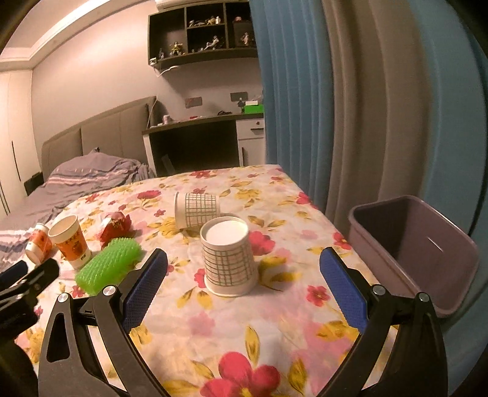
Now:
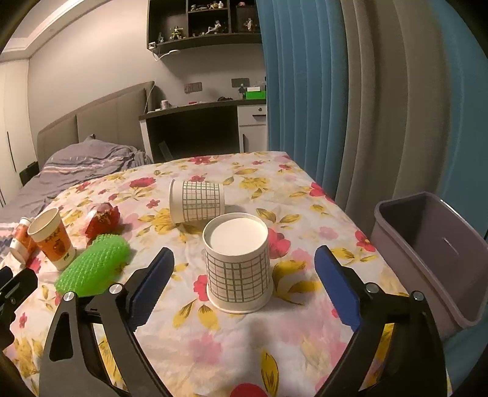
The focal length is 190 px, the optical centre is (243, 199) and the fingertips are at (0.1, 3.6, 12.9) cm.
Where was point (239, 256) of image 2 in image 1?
[226, 245]
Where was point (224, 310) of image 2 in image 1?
[218, 294]
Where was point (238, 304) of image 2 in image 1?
[228, 287]
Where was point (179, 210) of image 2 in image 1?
[182, 218]
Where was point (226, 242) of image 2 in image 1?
[217, 236]
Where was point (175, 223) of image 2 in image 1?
[179, 228]
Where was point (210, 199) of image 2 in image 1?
[208, 208]
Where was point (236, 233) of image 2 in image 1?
[225, 230]
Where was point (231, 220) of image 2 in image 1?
[222, 222]
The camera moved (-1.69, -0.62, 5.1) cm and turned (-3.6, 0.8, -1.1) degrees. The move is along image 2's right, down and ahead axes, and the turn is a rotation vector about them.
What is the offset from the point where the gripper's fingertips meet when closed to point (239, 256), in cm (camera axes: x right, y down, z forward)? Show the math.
Same point in image 1: (226, 245)
Lens distortion: small
Without the rotation = (226, 245) rotated by (3.6, -0.8, 1.1) degrees = (223, 232)
Parallax in y = 232 − 256 = -24 px
Pixels from centre = 232 − 199 = 33 px
Depth = (focal length × move down − pixels from centre × move ahead) / parallax = (190 × (-0.62) − 33 × 5.1) / (-24) = (-117.8 − 168.3) / (-24) = -286.1 / (-24) = 11.9 cm
Right of the camera = (x − centre x) × depth / focal length = (239 − 243) × 11.9 / 190 = -0.3 cm
Down from the camera = (y − centre y) × depth / focal length = (256 − 199) × 11.9 / 190 = 3.6 cm
From the fingertips = (right, down, depth) − fingertips = (-0.3, 3.6, 11.9) − (0.1, 3.6, 12.9) = (-0.4, 0.0, -1.0) cm
Between the fingers? yes
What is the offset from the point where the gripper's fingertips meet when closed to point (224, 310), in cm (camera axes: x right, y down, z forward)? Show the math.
Same point in image 1: (218, 294)
Lens distortion: too large to triangulate
Depth ≈ 15.3 cm
Right of the camera ≈ -1.7 cm
Down from the camera ≈ 10.2 cm
From the fingertips = (right, down, depth) − fingertips = (-1.7, 10.2, 15.3) − (0.1, 3.6, 12.9) = (-1.8, 6.6, 2.4) cm
Between the fingers? no
